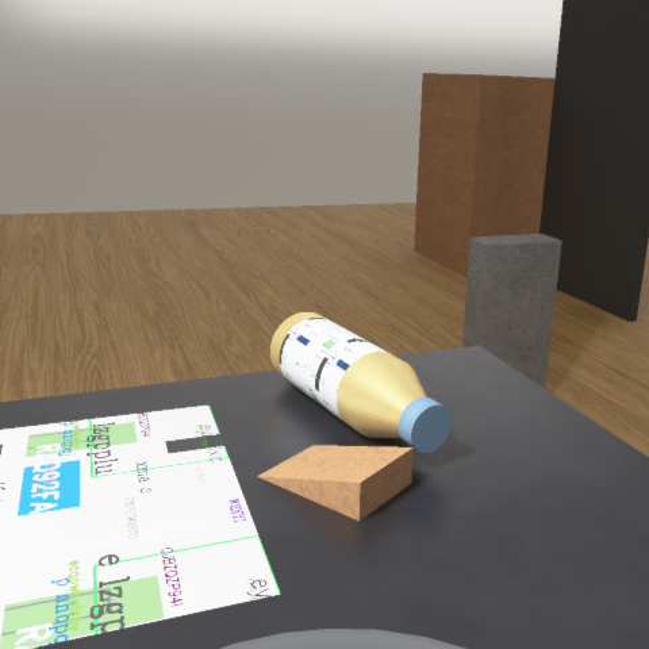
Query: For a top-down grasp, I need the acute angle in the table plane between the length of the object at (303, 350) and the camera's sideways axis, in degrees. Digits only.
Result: 61
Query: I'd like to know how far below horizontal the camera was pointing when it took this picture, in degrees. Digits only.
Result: 18
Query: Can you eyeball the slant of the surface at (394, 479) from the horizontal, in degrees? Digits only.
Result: 90
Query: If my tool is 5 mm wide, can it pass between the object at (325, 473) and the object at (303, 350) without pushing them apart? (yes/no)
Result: Yes
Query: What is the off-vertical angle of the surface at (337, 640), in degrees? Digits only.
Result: 64
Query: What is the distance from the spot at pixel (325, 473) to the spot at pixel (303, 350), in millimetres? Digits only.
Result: 122
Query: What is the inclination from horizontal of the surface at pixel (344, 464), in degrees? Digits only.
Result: 17
